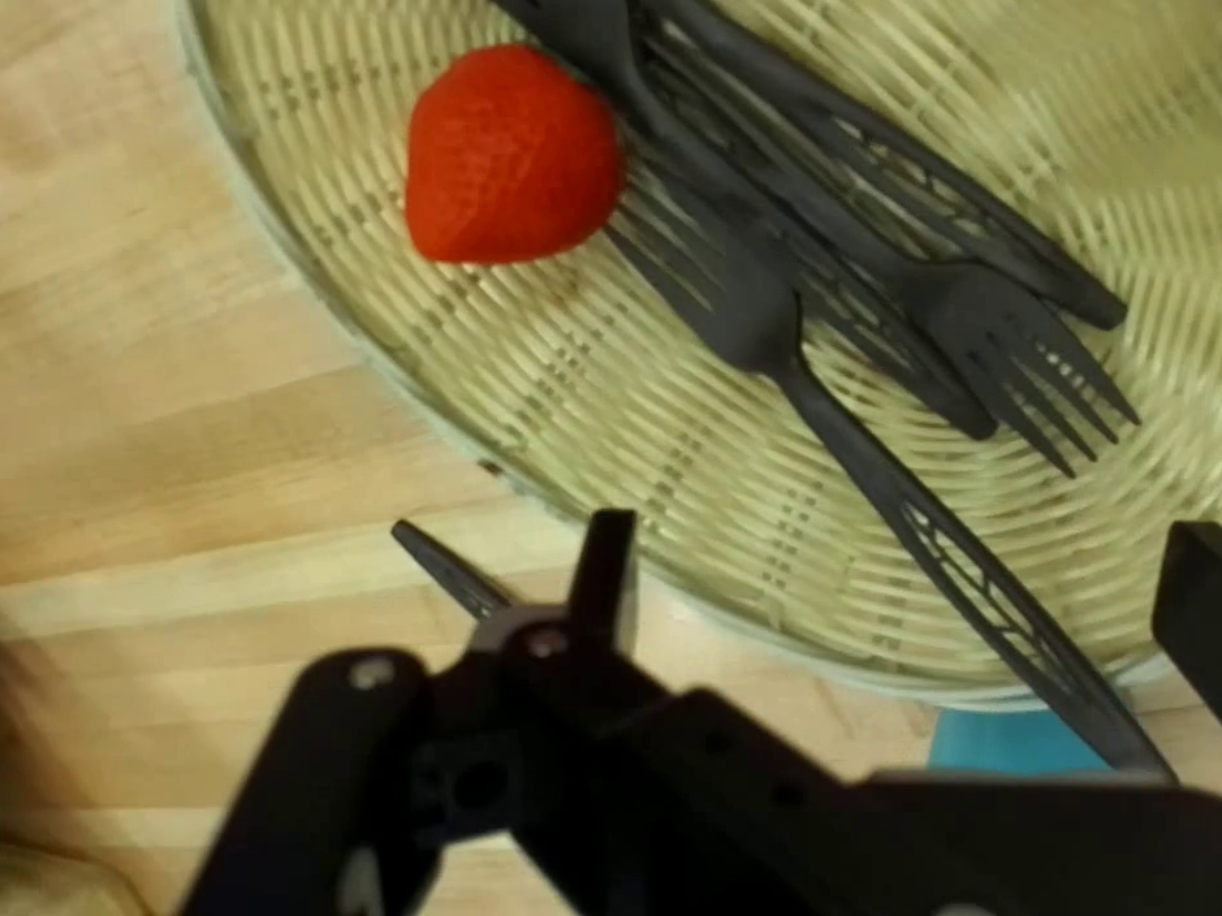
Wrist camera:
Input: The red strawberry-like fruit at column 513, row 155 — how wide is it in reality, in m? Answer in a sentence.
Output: A gripper closing on the red strawberry-like fruit at column 513, row 155 needs an opening of about 0.044m.
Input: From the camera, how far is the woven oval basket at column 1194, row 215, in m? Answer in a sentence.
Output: The camera sees the woven oval basket at column 1194, row 215 at a depth of 0.194m.
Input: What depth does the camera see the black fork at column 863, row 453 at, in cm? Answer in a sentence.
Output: The estimated depth of the black fork at column 863, row 453 from the camera is 20.8cm.
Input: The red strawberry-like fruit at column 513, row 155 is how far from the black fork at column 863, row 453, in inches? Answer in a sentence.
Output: In the real scene, the black fork at column 863, row 453 and the red strawberry-like fruit at column 513, row 155 are separated by 3.7in, point to point.
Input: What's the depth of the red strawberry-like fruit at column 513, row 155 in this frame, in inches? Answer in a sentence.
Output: In camera coordinates, the red strawberry-like fruit at column 513, row 155 has a depth of 7.4in.
